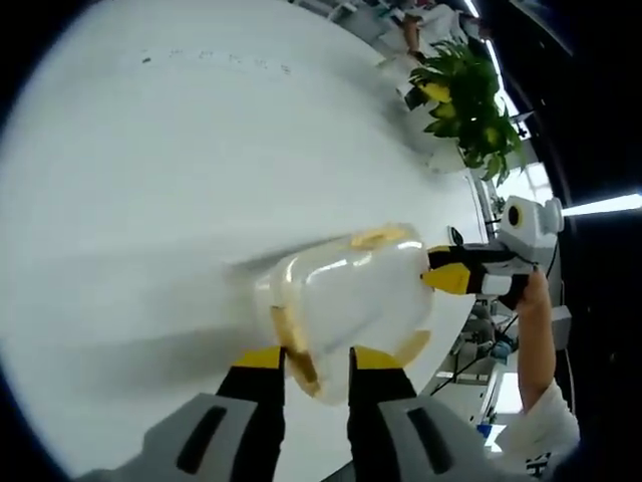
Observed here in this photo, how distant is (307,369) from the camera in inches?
4.23

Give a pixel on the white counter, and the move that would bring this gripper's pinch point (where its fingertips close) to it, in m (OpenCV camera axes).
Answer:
(202, 171), offset (-0.098, -0.118, 0.031)

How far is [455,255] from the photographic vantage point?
21.3 cm

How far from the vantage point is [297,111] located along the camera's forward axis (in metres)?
0.235

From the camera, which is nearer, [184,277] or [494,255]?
[184,277]

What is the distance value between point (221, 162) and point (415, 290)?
224 mm

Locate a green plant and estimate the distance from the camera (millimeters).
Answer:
(466,100), 266 millimeters

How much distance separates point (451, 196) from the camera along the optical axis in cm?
62.0

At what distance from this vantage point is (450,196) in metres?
0.609

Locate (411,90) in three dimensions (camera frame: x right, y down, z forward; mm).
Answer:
(311, -523, 502)

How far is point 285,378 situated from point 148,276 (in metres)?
0.146

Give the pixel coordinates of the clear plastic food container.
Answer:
(351,296)

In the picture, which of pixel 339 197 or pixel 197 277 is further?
pixel 339 197

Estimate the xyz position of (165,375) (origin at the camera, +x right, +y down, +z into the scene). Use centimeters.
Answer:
(-11.6, 9.6, 10.8)

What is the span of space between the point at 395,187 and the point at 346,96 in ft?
0.645

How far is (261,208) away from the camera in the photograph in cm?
18.6

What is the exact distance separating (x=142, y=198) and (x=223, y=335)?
12.8 centimetres

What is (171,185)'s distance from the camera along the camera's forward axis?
0.449 feet

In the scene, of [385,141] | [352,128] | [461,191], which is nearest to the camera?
[352,128]

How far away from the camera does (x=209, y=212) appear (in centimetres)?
15.6
